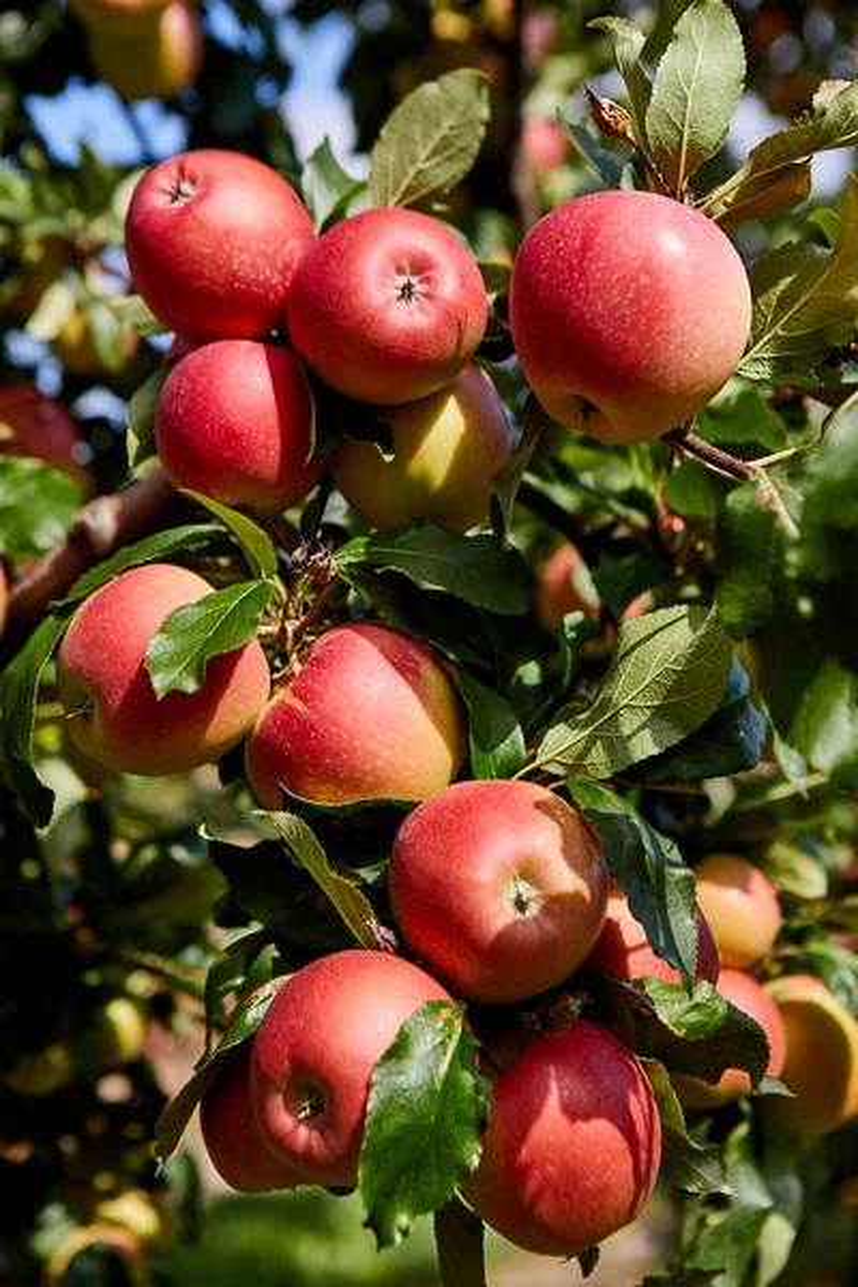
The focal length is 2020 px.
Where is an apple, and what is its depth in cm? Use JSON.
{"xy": [627, 314], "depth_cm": 63.8}
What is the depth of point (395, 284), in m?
0.71
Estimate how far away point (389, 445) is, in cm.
73.4
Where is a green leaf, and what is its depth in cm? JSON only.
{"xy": [421, 1120], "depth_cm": 58.0}
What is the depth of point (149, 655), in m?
0.65
